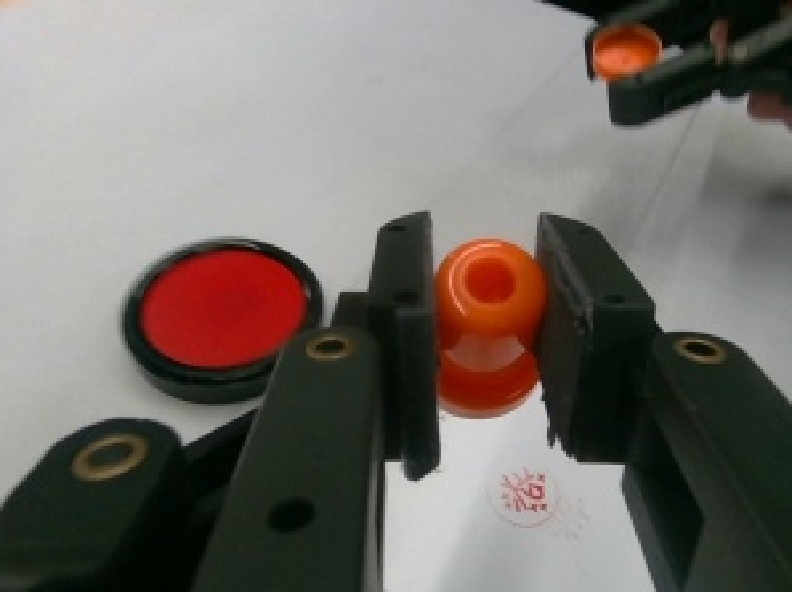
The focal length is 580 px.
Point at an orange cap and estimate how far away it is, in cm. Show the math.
Location: (625, 43)
Edge pixels: (594, 53), (660, 53)
Apparent size = 660 - 594 = 66 px
Actual size ≈ 2.6 cm
Depth = focal length * actual size / apparent size = 580 * 2.6 / 66 = 22.8 cm
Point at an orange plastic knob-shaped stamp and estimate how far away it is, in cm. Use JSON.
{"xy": [487, 274], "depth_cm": 9.0}
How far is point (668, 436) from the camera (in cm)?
6.4
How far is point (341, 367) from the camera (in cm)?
6.6
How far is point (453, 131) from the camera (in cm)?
32.0
